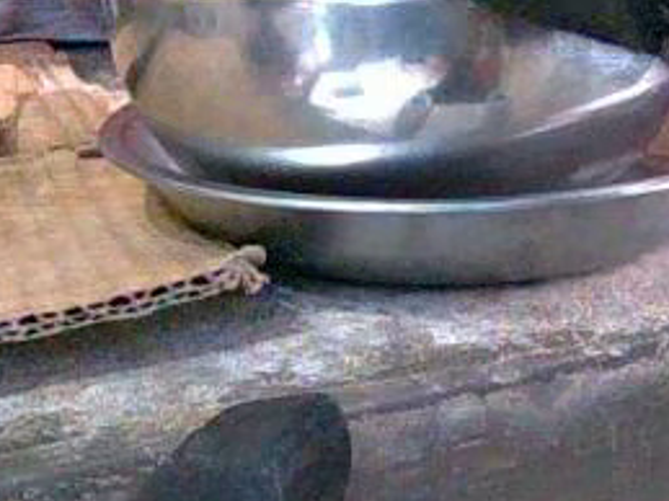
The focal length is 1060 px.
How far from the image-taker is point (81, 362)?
0.686 feet

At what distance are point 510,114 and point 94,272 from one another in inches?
3.78

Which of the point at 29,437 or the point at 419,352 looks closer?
the point at 29,437

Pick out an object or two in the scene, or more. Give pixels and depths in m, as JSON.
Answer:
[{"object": "shallow steel plate", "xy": [419, 223], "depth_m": 0.208}]

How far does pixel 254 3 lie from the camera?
8.11 inches

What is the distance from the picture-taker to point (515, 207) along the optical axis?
0.202 metres

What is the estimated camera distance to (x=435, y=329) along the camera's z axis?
0.215 meters

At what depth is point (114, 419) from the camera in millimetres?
189

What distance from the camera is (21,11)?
64.8cm

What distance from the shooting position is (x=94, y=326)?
0.731ft

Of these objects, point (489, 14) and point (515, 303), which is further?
point (515, 303)

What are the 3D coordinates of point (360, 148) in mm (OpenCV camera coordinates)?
(6, -20, 214)

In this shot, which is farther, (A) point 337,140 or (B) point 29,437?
(A) point 337,140

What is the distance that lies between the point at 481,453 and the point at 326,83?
0.078 m

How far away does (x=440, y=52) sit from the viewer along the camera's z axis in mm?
204

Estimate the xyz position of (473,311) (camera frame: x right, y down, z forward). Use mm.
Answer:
(30, 13, 222)

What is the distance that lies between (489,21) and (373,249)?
0.052 m

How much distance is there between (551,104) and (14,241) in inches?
5.44
